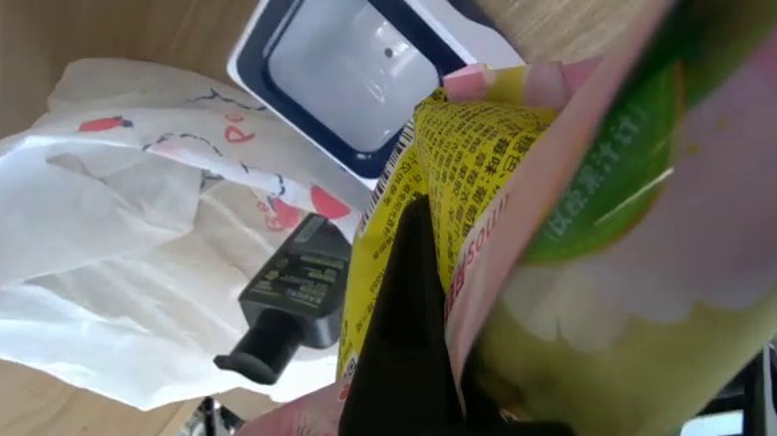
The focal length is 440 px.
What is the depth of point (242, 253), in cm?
39.9
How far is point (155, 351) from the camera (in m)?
0.31
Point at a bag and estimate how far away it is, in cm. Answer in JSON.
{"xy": [106, 241], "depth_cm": 34.2}
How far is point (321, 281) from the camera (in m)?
0.28
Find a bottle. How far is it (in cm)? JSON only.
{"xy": [292, 288], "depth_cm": 27.2}
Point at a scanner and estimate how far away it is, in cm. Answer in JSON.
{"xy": [352, 67], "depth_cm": 19.3}
